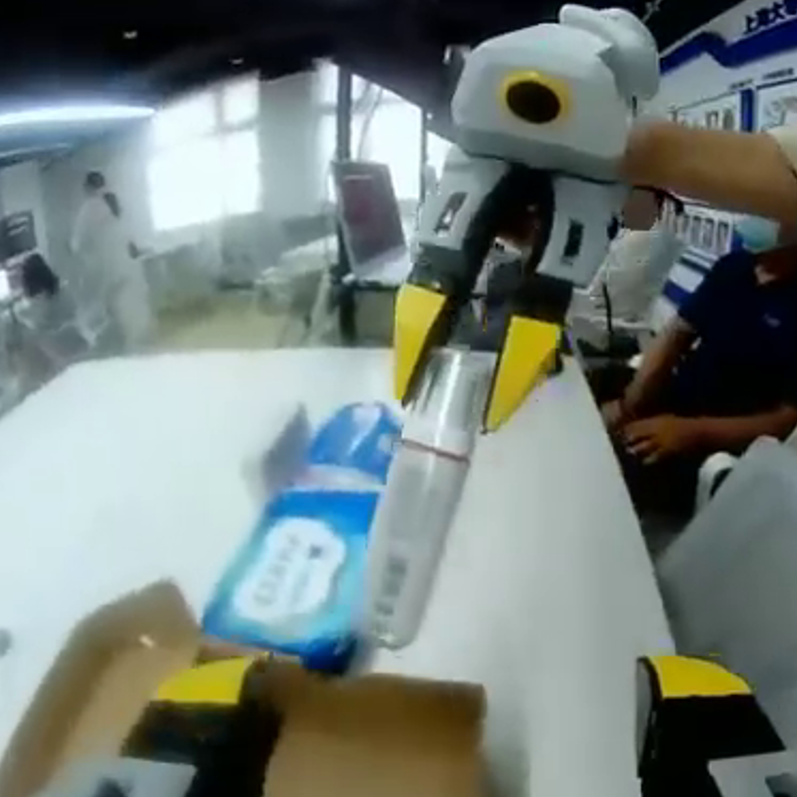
<question>Determine the physical width of the bottle. I need it in centimetres. Answer in JSON.</question>
<answer>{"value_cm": 2.8}</answer>
<question>Camera distance of the bottle? I need it in centimetres. Answer in JSON.</question>
<answer>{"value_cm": 16.6}</answer>
<question>Report the longest visible dimension of the bottle. I need it in centimetres. Answer in JSON.</question>
<answer>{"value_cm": 12.3}</answer>
